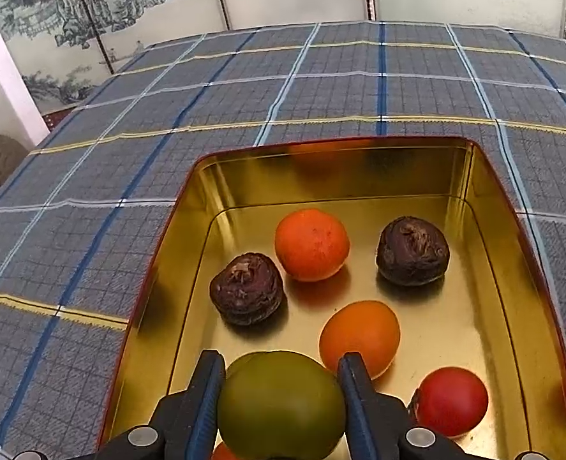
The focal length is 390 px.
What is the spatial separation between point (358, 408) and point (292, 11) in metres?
1.07

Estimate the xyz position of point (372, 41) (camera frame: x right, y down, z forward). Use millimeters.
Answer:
(122, -259, 485)

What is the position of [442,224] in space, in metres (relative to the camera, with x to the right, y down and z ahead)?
(0.100, -0.004, 0.232)

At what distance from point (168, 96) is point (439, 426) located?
0.45 metres

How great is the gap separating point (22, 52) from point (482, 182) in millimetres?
1745

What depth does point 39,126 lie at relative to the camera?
4.989ft

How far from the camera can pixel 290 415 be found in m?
0.09

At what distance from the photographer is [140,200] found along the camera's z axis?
308 millimetres

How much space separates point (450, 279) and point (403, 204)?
0.207ft

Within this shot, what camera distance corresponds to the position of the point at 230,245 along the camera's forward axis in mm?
251

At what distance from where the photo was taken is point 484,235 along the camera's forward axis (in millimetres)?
208

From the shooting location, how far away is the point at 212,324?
21.0cm

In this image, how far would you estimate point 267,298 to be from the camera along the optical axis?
0.643 ft

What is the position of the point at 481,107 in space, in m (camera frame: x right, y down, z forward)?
(0.189, -0.120, 0.329)

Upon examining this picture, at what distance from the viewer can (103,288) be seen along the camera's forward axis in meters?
0.24

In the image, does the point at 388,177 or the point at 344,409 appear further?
the point at 388,177

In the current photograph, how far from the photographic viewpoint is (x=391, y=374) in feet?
0.57

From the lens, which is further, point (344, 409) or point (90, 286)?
point (90, 286)

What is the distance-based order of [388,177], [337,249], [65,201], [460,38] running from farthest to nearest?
[460,38] → [65,201] → [388,177] → [337,249]

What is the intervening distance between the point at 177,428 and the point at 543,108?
1.348 feet

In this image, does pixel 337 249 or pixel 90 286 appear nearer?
pixel 337 249

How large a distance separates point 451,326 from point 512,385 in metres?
0.04

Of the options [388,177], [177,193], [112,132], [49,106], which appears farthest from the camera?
[49,106]
